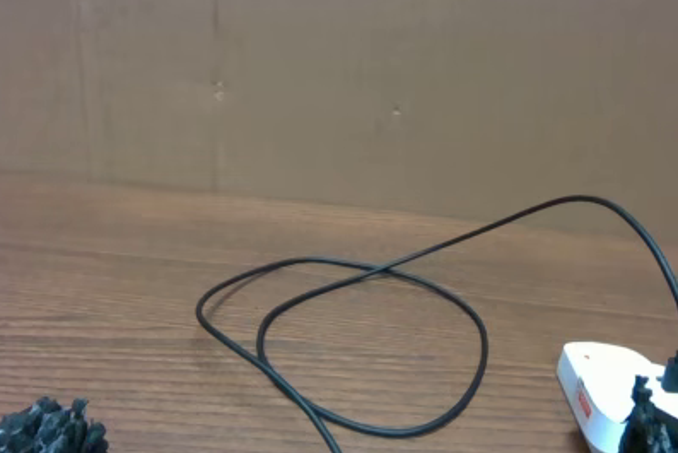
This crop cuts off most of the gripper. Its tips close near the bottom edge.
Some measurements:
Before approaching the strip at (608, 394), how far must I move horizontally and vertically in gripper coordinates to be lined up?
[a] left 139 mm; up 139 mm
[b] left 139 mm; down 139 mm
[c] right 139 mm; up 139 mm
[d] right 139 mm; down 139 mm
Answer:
[d] right 139 mm; down 139 mm
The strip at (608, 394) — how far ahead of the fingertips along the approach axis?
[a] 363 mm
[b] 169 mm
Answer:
[b] 169 mm
